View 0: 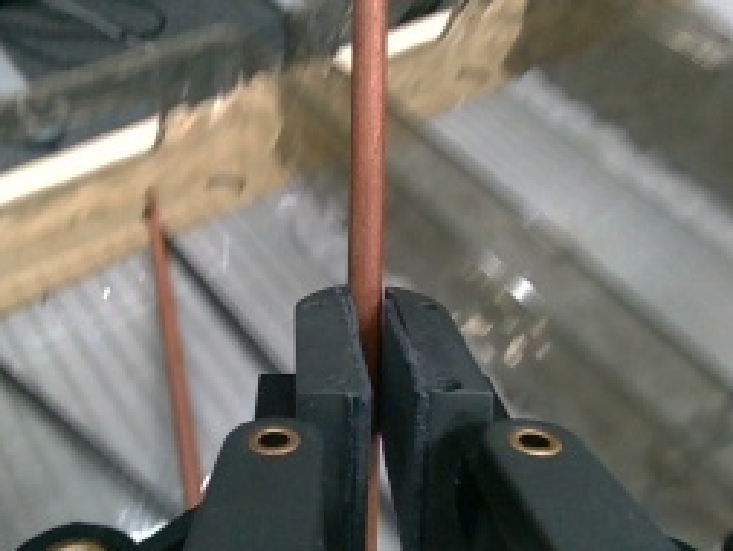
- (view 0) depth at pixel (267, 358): 24 centimetres
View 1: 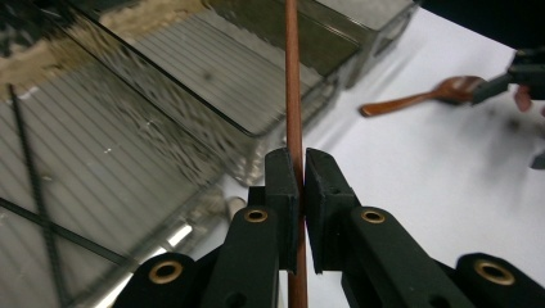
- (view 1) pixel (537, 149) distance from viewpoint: 32 centimetres
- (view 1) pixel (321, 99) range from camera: 25 centimetres
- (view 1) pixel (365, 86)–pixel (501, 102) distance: 19 centimetres
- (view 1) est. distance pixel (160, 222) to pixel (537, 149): 41 centimetres
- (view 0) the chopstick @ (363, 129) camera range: 11 centimetres
